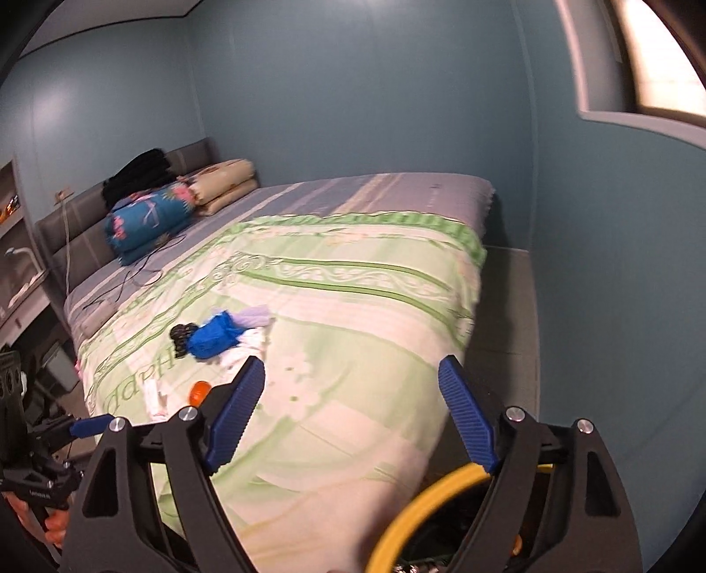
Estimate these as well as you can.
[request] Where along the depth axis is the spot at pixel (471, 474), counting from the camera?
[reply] 19.6 centimetres.
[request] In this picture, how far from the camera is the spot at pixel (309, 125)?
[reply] 163.7 centimetres.
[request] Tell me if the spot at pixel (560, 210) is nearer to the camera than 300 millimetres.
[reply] No.
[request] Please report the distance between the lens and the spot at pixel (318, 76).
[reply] 137.7 centimetres.
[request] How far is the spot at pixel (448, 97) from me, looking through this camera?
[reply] 115.9 centimetres.
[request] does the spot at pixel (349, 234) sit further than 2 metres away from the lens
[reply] No.
